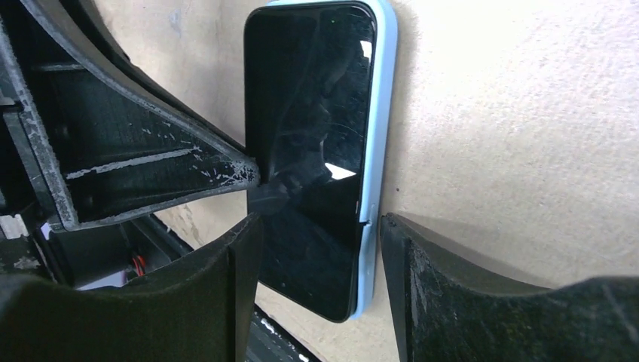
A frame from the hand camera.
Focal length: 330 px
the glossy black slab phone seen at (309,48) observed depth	0.14 meters.
